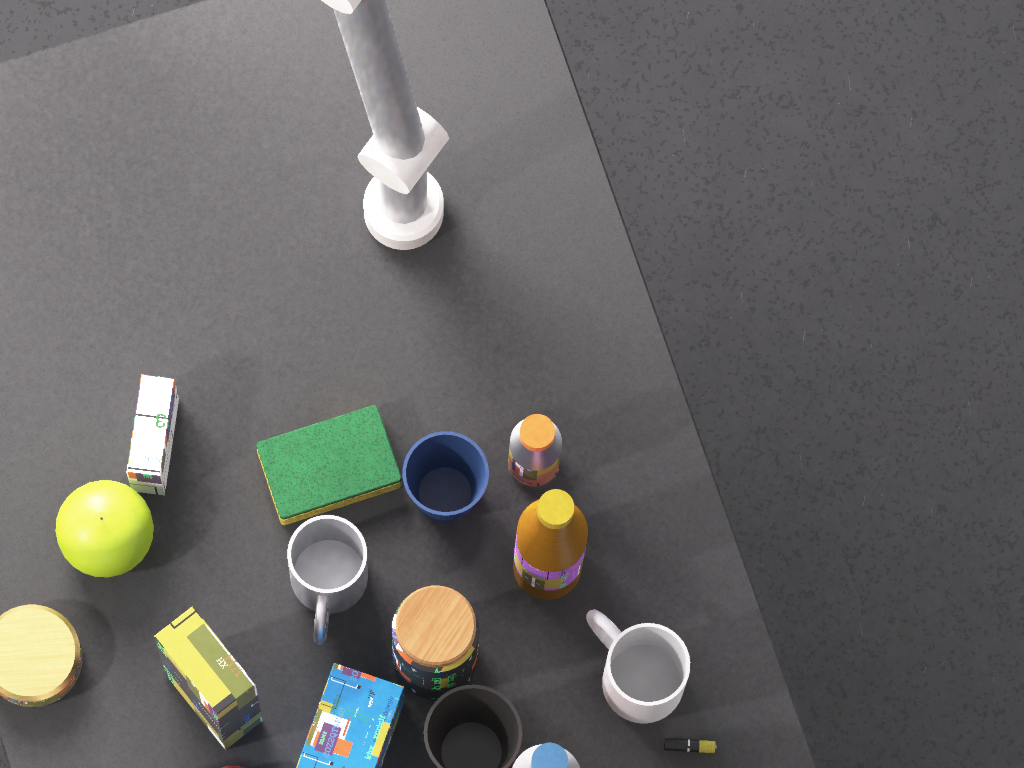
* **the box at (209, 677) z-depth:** 354 cm.
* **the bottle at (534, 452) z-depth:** 366 cm.
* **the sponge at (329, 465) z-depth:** 373 cm.
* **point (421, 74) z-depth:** 386 cm.
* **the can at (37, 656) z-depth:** 368 cm.
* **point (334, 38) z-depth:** 386 cm.
